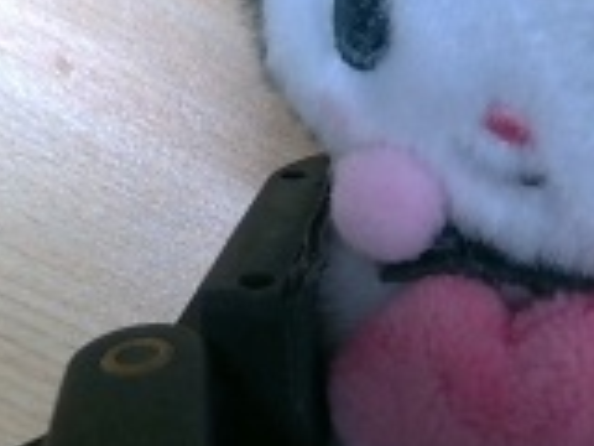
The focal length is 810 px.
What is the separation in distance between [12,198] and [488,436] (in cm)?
8.7

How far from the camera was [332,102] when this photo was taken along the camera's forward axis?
2.62 inches

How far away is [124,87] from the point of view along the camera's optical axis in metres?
0.12

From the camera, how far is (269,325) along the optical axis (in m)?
0.07

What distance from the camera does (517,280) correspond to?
66 millimetres

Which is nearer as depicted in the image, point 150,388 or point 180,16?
point 150,388

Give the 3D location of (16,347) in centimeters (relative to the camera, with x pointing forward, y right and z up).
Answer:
(13.4, -4.1, -1.9)

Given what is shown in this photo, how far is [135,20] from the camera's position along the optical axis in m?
0.12

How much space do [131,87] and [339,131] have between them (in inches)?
2.39

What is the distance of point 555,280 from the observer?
0.210ft

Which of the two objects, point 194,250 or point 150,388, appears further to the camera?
point 194,250

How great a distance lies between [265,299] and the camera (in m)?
0.07

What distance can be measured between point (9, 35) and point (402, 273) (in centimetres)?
7.7

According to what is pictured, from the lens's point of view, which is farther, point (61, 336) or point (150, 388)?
point (61, 336)

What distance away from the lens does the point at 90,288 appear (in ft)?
0.42

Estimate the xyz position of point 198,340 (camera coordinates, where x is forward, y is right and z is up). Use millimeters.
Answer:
(74, -8, -10)

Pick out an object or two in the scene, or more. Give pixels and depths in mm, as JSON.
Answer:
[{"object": "plush toy", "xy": [588, 79], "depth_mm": 55}]
